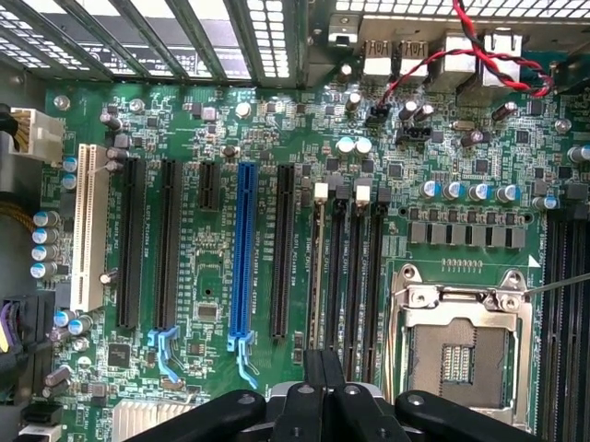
The CPU socket near (458, 348) appears at a camera distance of 7.5 in.
The distance between the lens and the spot at pixel (132, 415) is 7.6 in.
The spot at pixel (223, 156) appears at a camera distance of 7.7 in.
Measured from the camera, the spot at pixel (494, 140) is 7.6 in away.
From the viewpoint of this photo, the spot at pixel (445, 122) is 7.6 in away.
